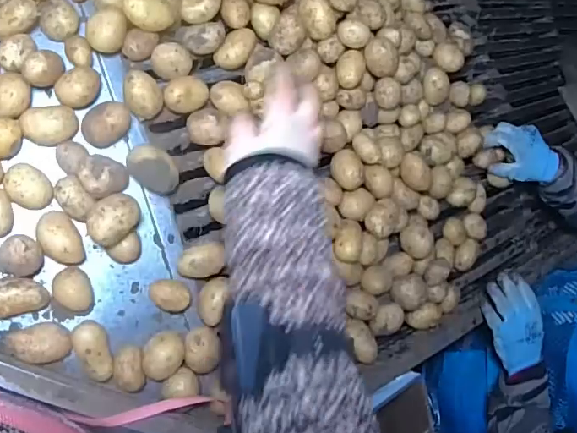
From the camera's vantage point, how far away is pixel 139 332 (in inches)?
20.75

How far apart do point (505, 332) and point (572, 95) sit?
0.59m

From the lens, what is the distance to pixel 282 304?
14.94 inches

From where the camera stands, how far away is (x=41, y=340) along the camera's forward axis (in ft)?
1.46

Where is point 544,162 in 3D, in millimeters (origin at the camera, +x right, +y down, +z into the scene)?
(407, -87, 740)

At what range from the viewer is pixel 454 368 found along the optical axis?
85.2 centimetres

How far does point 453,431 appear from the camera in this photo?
0.88m

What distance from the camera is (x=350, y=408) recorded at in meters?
0.34

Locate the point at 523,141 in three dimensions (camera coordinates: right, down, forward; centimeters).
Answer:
(36.9, -11.6, 74.1)

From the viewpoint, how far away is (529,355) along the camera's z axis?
26.25 inches

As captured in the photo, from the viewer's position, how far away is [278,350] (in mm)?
364

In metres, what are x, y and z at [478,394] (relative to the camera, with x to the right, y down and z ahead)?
(0.368, 0.311, 0.881)

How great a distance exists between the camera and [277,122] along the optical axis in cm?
45.5
